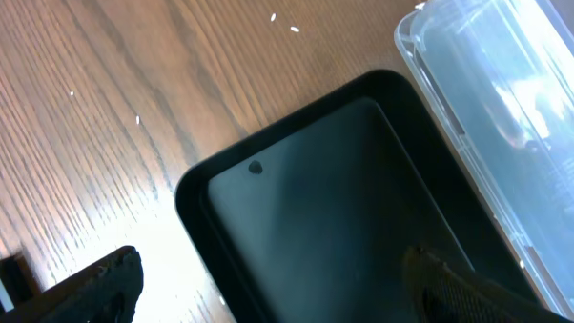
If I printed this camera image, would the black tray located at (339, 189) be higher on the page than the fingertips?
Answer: Yes
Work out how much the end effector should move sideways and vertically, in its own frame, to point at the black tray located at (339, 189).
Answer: Right: 5.7 cm; down: 6.7 cm
